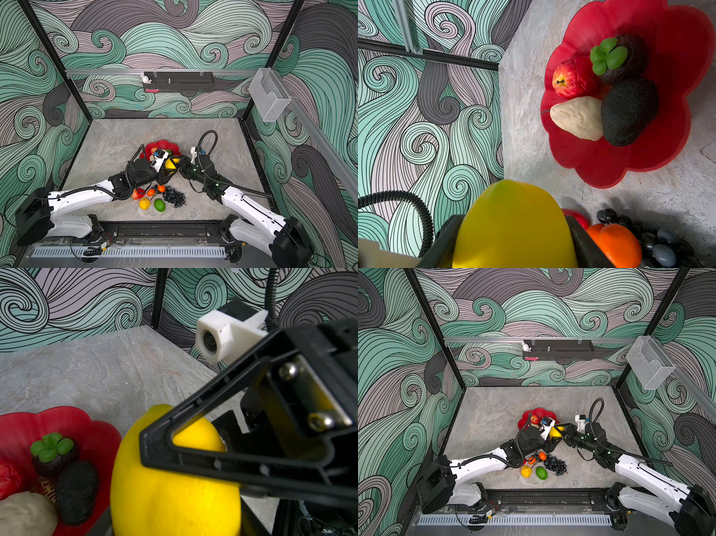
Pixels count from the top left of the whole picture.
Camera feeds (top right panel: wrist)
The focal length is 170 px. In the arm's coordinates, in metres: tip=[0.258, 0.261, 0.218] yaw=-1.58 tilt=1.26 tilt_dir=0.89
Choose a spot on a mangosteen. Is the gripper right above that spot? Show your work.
Mangosteen: pixel (625, 56)
Going straight down, the gripper lands at: (695, 193)
Gap right in the picture ≈ -0.018 m
Gap up in the picture ≈ 0.146 m
Picture right, in the arm's axes = (cos(yaw), sin(yaw)) = (cos(-1.58), sin(-1.58)) = (-0.009, -1.000)
Picture up, in the arm's axes = (-sin(yaw), cos(yaw)) = (1.000, -0.009)
Move = gap right × picture right + gap up × picture up = -0.018 × (-0.009, -1.000) + 0.146 × (1.000, -0.009) = (0.146, 0.017) m
New position = tip + move = (0.258, 0.261) + (0.146, 0.017) = (0.404, 0.278) m
Distance to move = √(0.146² + 0.017²) = 0.147 m
Lined up (within 0.02 m)? 0.147 ≥ 0.02, so no
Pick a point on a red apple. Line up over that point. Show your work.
Red apple: pixel (569, 79)
Going straight down, the gripper lands at: (695, 193)
Gap right in the picture ≈ -0.099 m
Gap up in the picture ≈ 0.152 m
Picture right, in the arm's axes = (cos(yaw), sin(yaw)) = (cos(-1.58), sin(-1.58)) = (-0.009, -1.000)
Picture up, in the arm's axes = (-sin(yaw), cos(yaw)) = (1.000, -0.009)
Move = gap right × picture right + gap up × picture up = -0.099 × (-0.009, -1.000) + 0.152 × (1.000, -0.009) = (0.153, 0.098) m
New position = tip + move = (0.258, 0.261) + (0.153, 0.098) = (0.411, 0.359) m
Distance to move = √(0.153² + 0.098²) = 0.182 m
Already lined up (within 0.02 m)? 0.182 ≥ 0.02, so no
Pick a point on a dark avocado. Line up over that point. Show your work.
Dark avocado: pixel (627, 112)
Going straight down, the gripper lands at: (695, 193)
Gap right in the picture ≈ -0.024 m
Gap up in the picture ≈ 0.084 m
Picture right, in the arm's axes = (cos(yaw), sin(yaw)) = (cos(-1.58), sin(-1.58)) = (-0.009, -1.000)
Picture up, in the arm's axes = (-sin(yaw), cos(yaw)) = (1.000, -0.009)
Move = gap right × picture right + gap up × picture up = -0.024 × (-0.009, -1.000) + 0.084 × (1.000, -0.009) = (0.084, 0.023) m
New position = tip + move = (0.258, 0.261) + (0.084, 0.023) = (0.342, 0.284) m
Distance to move = √(0.084² + 0.023²) = 0.087 m
Already lined up (within 0.02 m)? 0.087 ≥ 0.02, so no
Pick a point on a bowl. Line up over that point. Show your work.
Bowl: pixel (678, 61)
Going straight down, the gripper lands at: (695, 193)
Gap right in the picture ≈ 0.016 m, ignoring height (the point only appears left of the landing spot because of the viewpoint)
Gap up in the picture ≈ 0.128 m
Picture right, in the arm's axes = (cos(yaw), sin(yaw)) = (cos(-1.58), sin(-1.58)) = (-0.009, -1.000)
Picture up, in the arm's axes = (-sin(yaw), cos(yaw)) = (1.000, -0.009)
Move = gap right × picture right + gap up × picture up = 0.016 × (-0.009, -1.000) + 0.128 × (1.000, -0.009) = (0.128, -0.017) m
New position = tip + move = (0.258, 0.261) + (0.128, -0.017) = (0.386, 0.244) m
Distance to move = √(0.128² + (-0.017)²) = 0.129 m
Already lined up (within 0.02 m)? 0.129 ≥ 0.02, so no
